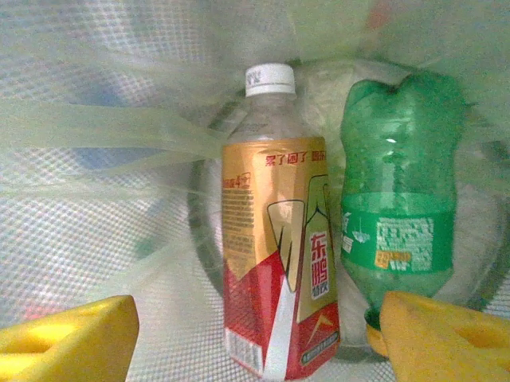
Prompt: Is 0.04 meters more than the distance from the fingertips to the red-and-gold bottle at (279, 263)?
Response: Nope

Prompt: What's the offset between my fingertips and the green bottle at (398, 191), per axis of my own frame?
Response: Right 0.071 meters, up 0.005 meters, forward 0.072 meters

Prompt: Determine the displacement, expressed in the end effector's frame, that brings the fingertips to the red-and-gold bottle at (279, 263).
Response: Right 0.012 meters, down 0.035 meters, forward 0.066 meters

